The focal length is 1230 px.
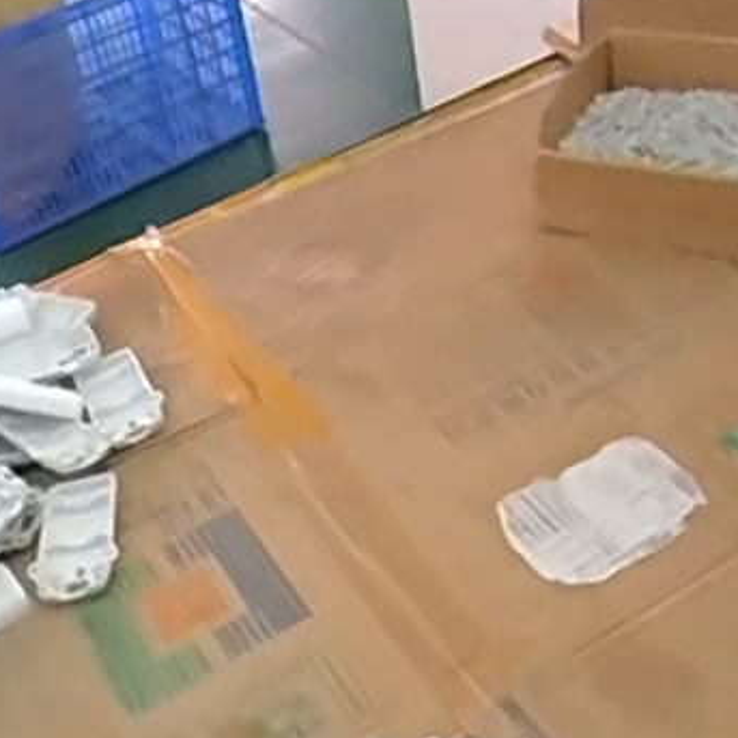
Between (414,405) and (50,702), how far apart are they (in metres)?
0.28

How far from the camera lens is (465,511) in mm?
740

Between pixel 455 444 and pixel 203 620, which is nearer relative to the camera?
pixel 203 620

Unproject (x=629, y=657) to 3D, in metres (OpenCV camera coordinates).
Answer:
(0.137, 0.151, 0.646)

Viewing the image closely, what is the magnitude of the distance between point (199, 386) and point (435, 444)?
0.17 m

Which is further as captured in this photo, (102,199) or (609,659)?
(102,199)

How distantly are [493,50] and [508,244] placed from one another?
787 millimetres

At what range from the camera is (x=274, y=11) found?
2533mm

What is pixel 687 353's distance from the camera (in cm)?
80.4

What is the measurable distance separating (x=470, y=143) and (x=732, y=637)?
18.67 inches

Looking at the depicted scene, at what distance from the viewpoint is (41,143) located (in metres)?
2.07

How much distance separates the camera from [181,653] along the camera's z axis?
693 mm

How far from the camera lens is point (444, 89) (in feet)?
5.56

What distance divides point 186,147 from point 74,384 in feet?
4.64

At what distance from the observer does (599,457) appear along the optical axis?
0.75 meters

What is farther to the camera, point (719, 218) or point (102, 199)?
point (102, 199)

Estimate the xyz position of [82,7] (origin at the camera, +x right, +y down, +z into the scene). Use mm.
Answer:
(-476, -605, 2061)

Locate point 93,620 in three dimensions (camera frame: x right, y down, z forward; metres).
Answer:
(-0.156, 0.142, 0.715)

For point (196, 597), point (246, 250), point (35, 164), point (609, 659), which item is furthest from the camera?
point (35, 164)

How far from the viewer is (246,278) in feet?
3.04

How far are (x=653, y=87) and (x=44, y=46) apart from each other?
4.346ft

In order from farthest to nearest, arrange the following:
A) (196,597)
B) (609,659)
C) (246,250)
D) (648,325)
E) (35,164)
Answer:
1. (35,164)
2. (246,250)
3. (648,325)
4. (196,597)
5. (609,659)

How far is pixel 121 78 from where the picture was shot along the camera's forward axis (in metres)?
2.13
